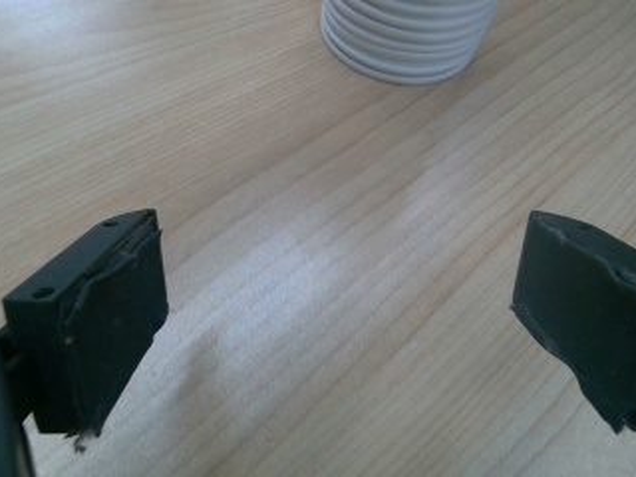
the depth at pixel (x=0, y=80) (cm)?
16.7 cm or so.
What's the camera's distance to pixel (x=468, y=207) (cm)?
About 15.5 cm.
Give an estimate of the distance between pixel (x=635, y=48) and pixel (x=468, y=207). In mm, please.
Straight line: 139 mm.
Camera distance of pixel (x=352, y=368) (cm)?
Roughly 12.5 cm from the viewpoint.
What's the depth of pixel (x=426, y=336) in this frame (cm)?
Around 13.1 cm.
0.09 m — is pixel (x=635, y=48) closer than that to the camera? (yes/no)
No
